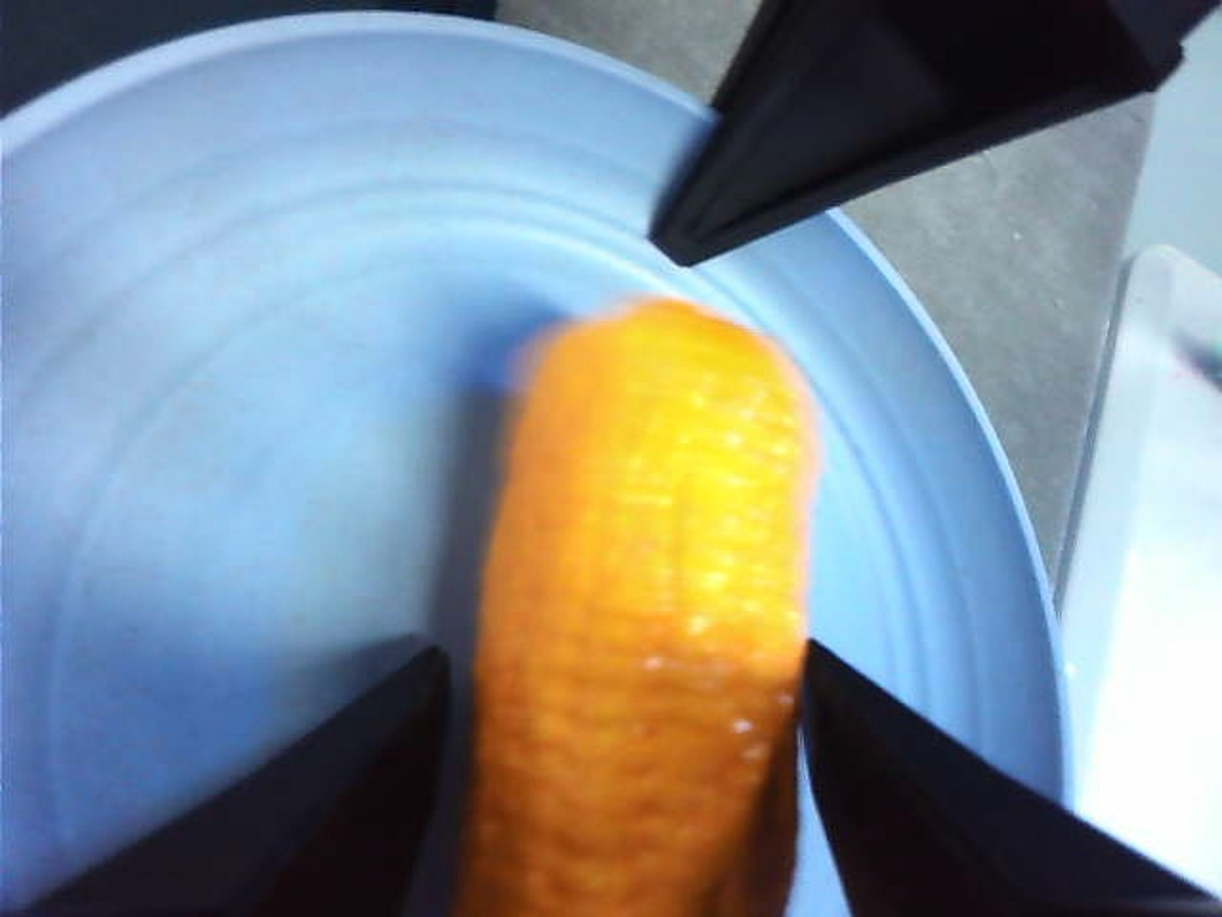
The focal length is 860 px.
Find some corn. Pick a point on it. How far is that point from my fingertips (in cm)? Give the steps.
Where the fingertips would meet: at (632, 667), depth ~ 12.3 cm
Corn: at (642, 619), depth ~ 10.4 cm
Forward = object depth - fingertip depth = 10.4 - 12.3 = -1.9 cm
Right of the fingertips ~ 0.1 cm
Down from the fingertips ~ -1.0 cm
Total distance = sqrt(forward**2 + right**2 + down**2) = sqrt((-1.9)**2 + 0.1**2 + (-1.0)**2) = 2.1 cm
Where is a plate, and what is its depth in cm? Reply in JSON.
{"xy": [294, 234], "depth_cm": 12.7}
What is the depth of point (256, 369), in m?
0.125
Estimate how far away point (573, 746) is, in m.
0.101
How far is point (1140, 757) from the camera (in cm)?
28.4
